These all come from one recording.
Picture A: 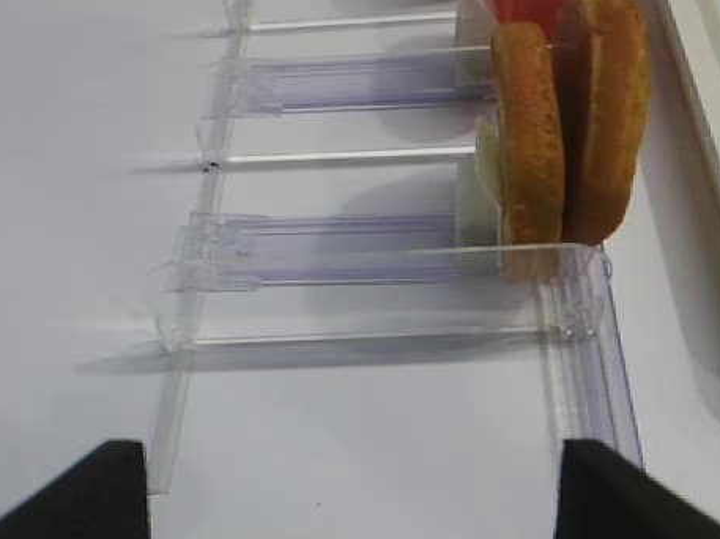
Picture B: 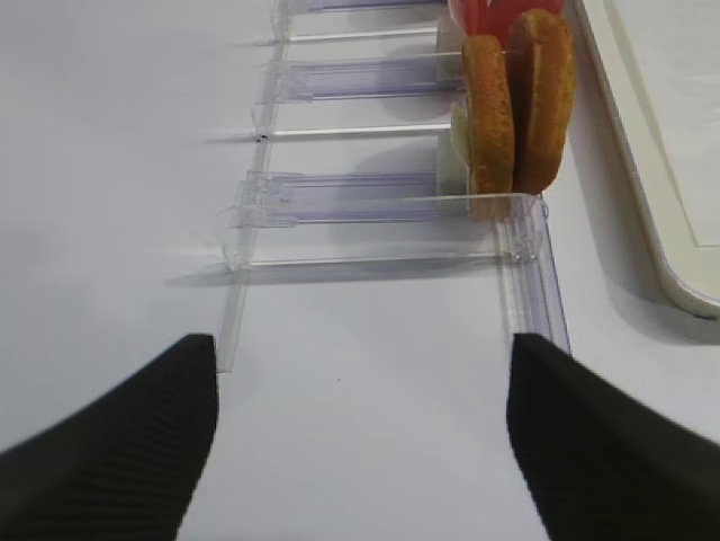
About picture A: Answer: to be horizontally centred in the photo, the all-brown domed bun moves left.
